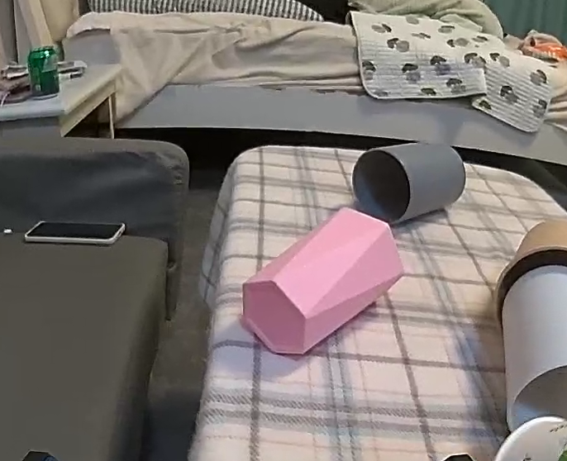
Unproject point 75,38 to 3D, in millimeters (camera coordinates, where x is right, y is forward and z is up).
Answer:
(-621, 1412, 619)

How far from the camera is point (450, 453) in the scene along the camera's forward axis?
0.784 feet

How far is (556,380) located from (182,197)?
695 mm

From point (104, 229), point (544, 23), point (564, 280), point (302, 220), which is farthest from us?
point (544, 23)

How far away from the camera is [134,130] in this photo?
156.4cm

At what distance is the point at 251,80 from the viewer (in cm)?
148.2

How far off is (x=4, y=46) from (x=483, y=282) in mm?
1521

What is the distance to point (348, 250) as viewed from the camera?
1.008 feet

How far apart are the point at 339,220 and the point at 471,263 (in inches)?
6.27

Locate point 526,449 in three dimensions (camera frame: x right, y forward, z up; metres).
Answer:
(0.097, 0.168, -0.080)

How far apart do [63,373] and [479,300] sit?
0.450m

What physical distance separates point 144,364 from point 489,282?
0.420m

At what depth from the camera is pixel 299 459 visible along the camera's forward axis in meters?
0.230

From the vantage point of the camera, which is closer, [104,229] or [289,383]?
[289,383]

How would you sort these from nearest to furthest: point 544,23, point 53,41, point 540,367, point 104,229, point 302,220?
point 540,367 → point 302,220 → point 104,229 → point 53,41 → point 544,23

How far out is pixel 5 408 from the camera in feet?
1.552

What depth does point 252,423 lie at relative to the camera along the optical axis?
249 mm

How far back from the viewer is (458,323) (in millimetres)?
342

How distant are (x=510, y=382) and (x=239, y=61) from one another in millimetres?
1376

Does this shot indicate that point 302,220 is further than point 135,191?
No

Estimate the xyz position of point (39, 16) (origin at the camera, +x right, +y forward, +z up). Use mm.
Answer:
(-716, 1334, 684)

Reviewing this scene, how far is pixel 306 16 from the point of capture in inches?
60.73

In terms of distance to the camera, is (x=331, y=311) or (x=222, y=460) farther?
(x=331, y=311)
